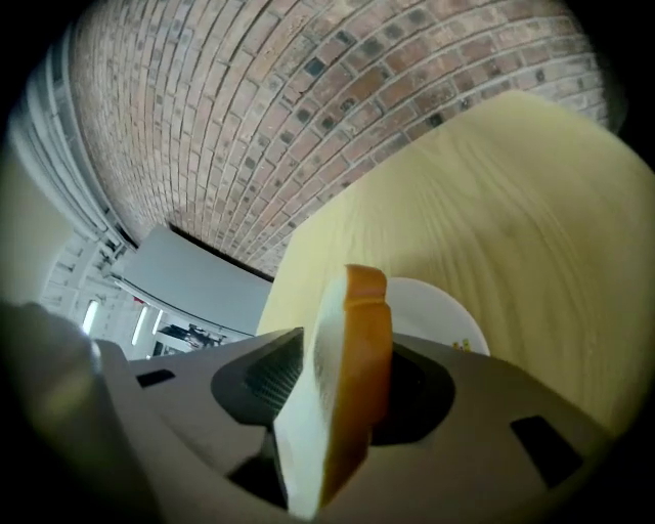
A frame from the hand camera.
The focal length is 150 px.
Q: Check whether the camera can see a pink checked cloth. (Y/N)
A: N
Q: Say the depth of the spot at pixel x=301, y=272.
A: 31.3 cm
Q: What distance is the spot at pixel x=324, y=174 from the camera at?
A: 51.2 cm
